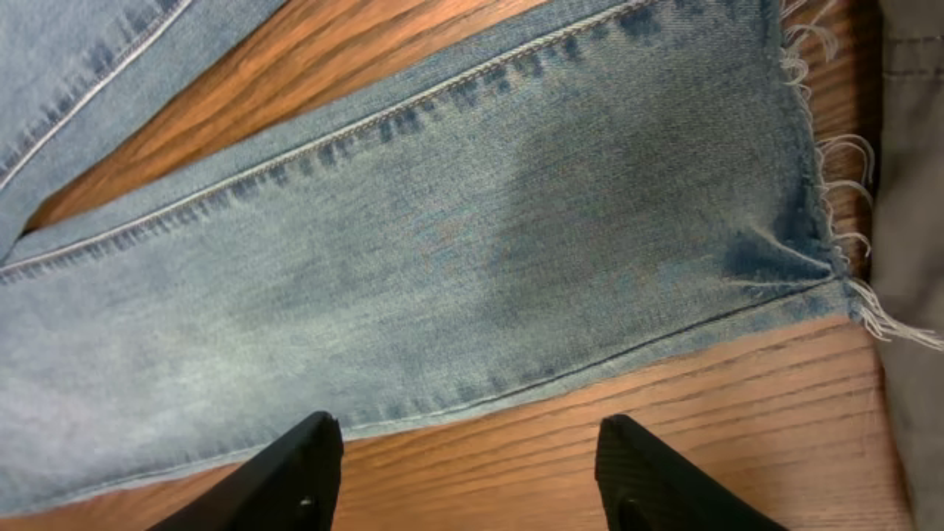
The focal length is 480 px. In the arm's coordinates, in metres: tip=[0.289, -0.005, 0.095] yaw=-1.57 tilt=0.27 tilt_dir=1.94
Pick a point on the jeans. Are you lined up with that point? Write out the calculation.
Jeans: at (528, 221)
Spot straight below the gripper: (537, 222)
Gap right in the image ≈ -0.004 m
Gap up in the image ≈ 0.000 m
Image right, in the arm's axes = (cos(yaw), sin(yaw)) = (cos(-1.57), sin(-1.57)) = (0.001, -1.000)
Image up, in the arm's axes = (-sin(yaw), cos(yaw)) = (1.000, 0.001)
Move = gap right × image right + gap up × image up = -0.004 × (0.001, -1.000) + 0.000 × (1.000, 0.001) = (0.000, 0.004) m
New position = tip + move = (0.289, -0.005) + (0.000, 0.004) = (0.289, -0.001) m
Length of the move = √(0.000² + 0.004²) = 0.004 m
Lined up (within 0.02 m)? 0.004 < 0.02, so yes
